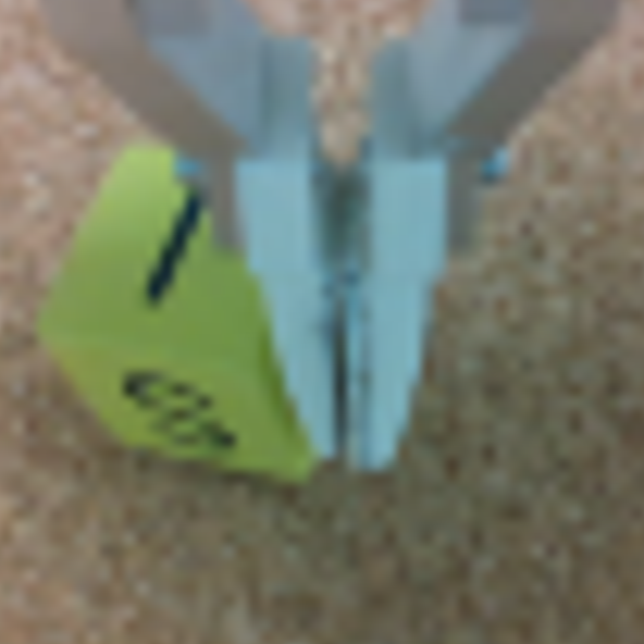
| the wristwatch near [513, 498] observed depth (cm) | not found |
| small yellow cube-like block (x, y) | [179, 315] |
